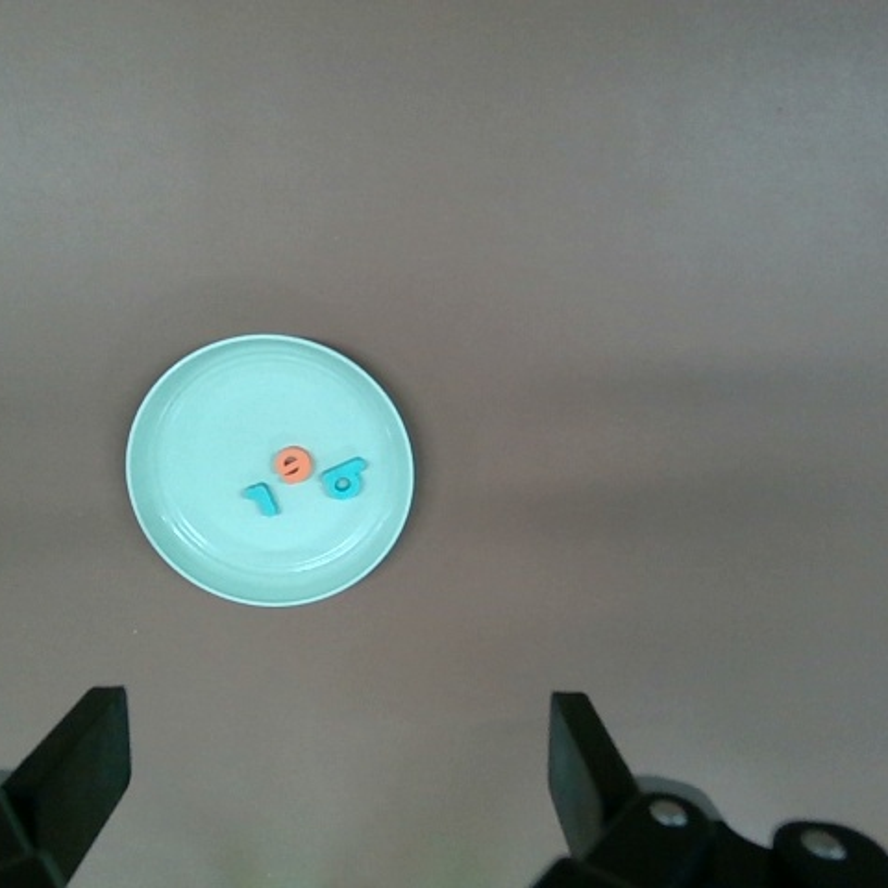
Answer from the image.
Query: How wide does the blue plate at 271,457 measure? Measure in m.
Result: Maybe 0.199 metres.
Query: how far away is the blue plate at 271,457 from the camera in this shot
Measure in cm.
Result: I'd say 51.6 centimetres.
